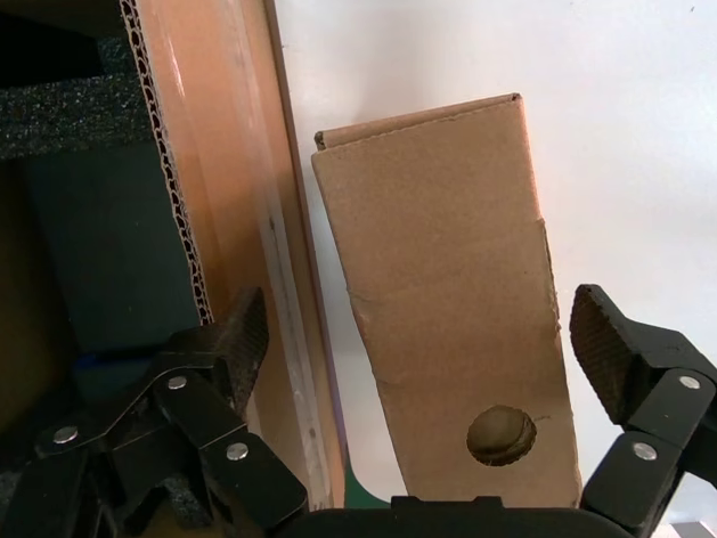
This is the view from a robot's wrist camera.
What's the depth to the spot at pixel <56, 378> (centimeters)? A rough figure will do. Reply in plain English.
49 centimetres.
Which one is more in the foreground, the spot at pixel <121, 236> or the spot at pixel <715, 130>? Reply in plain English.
Closer: the spot at pixel <715, 130>
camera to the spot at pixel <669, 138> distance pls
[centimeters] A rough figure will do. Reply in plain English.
Close to 33 centimetres.
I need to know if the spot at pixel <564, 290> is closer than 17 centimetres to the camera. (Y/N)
N
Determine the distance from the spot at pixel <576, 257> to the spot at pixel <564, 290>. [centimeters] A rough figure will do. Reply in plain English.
Looks like 3 centimetres.
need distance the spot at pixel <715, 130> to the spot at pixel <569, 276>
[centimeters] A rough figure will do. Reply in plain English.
14 centimetres
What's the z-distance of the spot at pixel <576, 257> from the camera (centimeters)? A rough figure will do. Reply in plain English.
That's 36 centimetres.
